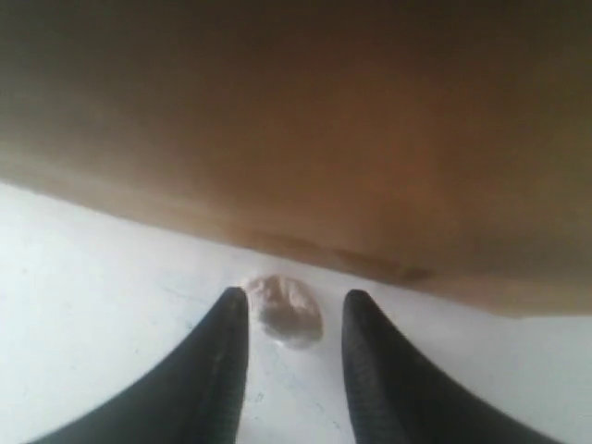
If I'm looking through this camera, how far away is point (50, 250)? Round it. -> I'd say 6 in.
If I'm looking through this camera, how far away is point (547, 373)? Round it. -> I'd say 6 in.
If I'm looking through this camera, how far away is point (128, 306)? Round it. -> I'd say 5 in.
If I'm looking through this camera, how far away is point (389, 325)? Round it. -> I'd say 4 in.
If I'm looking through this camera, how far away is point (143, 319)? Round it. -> I'd say 5 in.
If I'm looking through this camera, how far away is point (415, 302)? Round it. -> I'd say 6 in.
